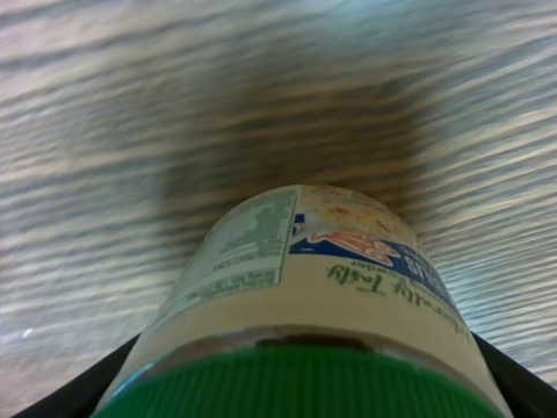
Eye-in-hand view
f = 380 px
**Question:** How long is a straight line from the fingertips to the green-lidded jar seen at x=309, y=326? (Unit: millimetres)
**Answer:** 48

